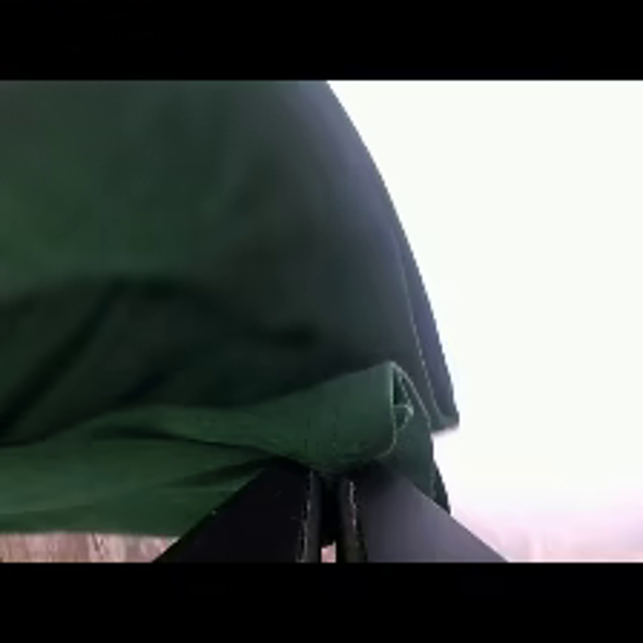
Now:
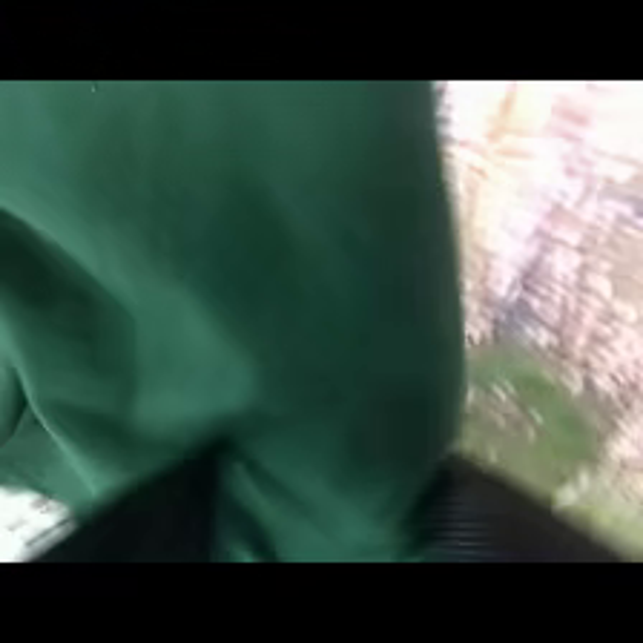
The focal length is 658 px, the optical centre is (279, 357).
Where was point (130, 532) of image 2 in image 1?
on the gripper
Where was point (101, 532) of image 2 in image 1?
on the gripper
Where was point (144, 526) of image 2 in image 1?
on the gripper
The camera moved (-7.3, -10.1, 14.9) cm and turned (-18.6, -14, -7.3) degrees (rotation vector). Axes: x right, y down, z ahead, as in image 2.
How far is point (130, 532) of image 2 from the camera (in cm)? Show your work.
Match in image 1: it moves with the camera, so can't triangulate
Estimated depth: about 10.4 cm
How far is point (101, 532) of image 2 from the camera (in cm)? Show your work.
Match in image 1: it moves with the camera, so can't triangulate
Estimated depth: about 10.4 cm
